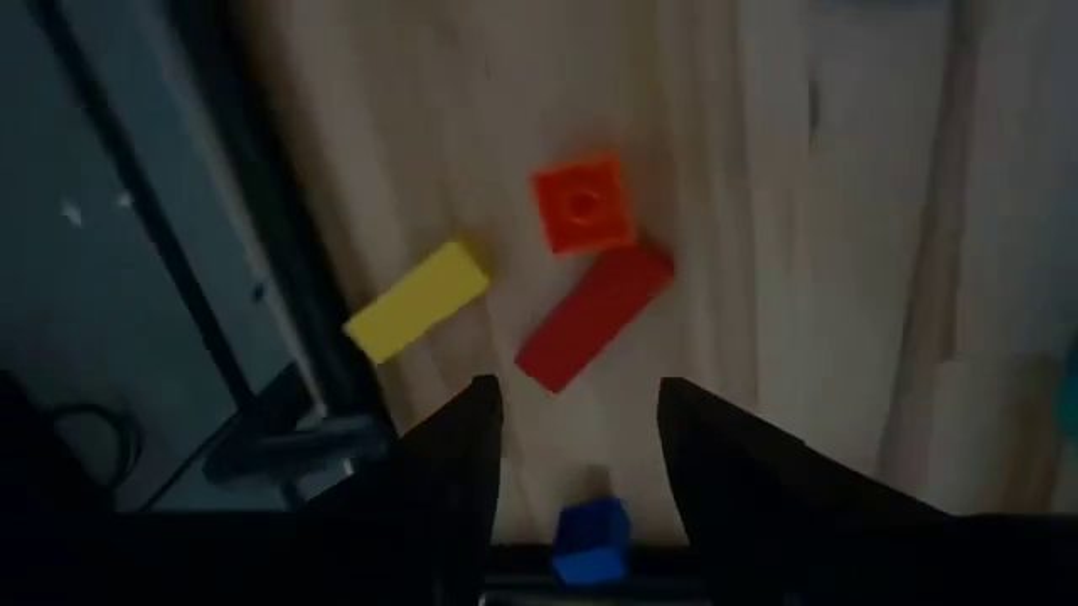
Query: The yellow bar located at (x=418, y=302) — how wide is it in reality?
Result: About 23 mm.
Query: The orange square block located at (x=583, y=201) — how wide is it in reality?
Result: About 31 mm.
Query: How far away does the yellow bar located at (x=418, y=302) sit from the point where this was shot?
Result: About 229 mm.
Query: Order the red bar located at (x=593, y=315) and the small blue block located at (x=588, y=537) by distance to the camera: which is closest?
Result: The red bar.
